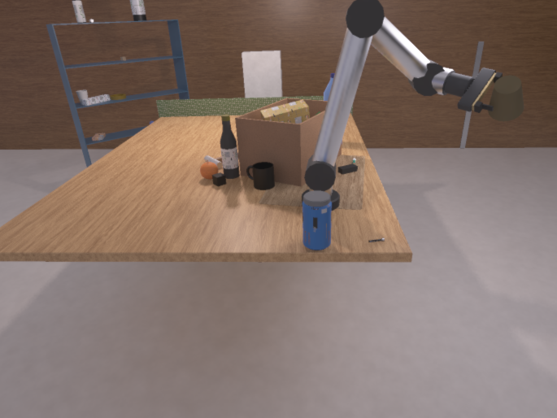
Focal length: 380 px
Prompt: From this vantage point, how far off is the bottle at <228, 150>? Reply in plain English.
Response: Estimated at 137 cm.

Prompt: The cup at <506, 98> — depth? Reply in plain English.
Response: The cup at <506, 98> sits about 93 cm away.

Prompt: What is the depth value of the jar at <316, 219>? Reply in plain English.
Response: 92 cm from the camera.

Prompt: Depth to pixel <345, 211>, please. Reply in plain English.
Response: I'd say 115 cm.

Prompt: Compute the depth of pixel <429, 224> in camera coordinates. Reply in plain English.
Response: The depth is 249 cm.

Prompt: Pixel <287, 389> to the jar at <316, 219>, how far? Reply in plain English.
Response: My estimate is 84 cm.

